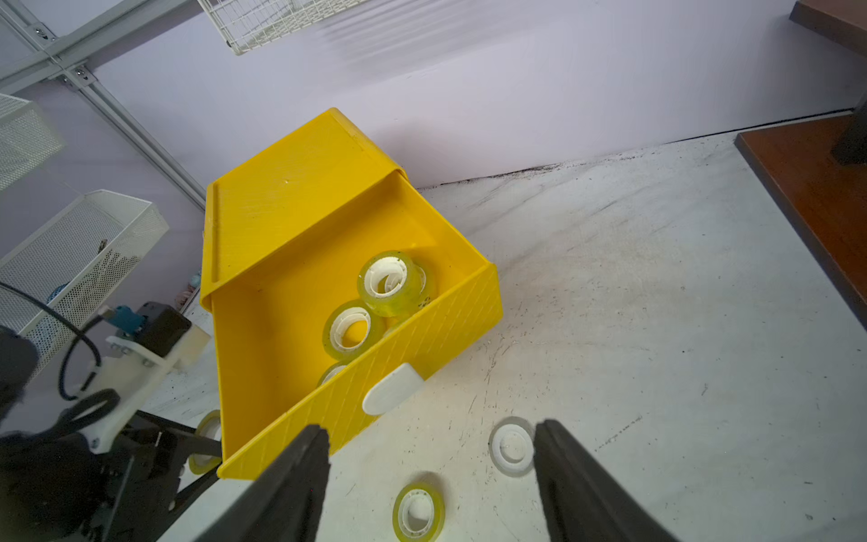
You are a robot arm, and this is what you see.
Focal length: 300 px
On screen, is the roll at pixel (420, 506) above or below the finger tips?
Below
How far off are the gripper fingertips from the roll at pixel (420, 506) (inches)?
Approximately 10.5 inches
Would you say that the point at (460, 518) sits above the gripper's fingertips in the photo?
No
